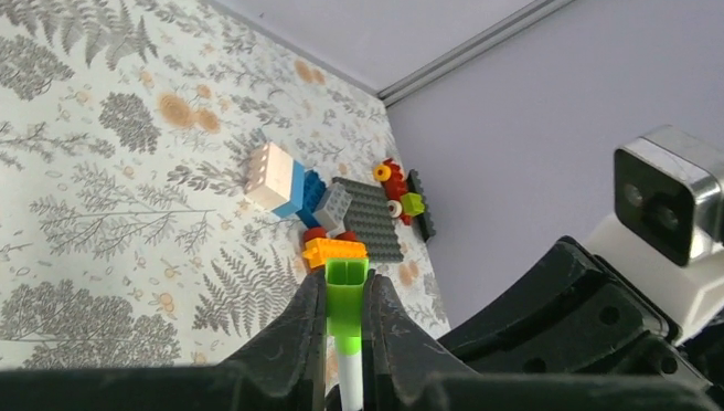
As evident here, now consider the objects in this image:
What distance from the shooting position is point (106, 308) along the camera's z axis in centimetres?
35.2

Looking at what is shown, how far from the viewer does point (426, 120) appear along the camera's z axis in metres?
0.959

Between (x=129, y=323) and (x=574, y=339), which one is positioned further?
(x=129, y=323)

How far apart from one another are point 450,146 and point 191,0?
52.8 centimetres

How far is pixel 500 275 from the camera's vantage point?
84.5 centimetres

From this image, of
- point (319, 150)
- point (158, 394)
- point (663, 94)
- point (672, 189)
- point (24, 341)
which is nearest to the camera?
point (158, 394)

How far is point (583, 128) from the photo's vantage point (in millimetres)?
799

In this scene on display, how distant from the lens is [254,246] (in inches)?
19.99

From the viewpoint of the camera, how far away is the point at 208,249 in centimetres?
45.4

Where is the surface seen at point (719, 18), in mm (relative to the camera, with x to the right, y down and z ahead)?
(529, -277, 714)

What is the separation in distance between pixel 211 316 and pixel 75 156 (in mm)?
176

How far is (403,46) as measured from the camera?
2.845ft

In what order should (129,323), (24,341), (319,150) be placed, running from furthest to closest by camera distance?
1. (319,150)
2. (129,323)
3. (24,341)

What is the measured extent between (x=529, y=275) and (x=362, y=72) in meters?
0.759

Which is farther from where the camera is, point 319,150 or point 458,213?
point 458,213

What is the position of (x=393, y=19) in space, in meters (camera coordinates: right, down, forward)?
(0.051, -0.303, 0.787)

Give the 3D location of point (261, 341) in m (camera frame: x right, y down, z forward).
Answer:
(-0.019, 0.026, 0.089)

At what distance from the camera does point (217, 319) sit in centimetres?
43.2

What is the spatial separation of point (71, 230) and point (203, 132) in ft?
0.628

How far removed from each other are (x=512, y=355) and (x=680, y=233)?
0.250 feet

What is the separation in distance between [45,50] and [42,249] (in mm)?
177

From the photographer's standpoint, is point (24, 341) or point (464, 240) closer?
point (24, 341)

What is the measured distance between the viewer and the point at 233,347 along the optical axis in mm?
434
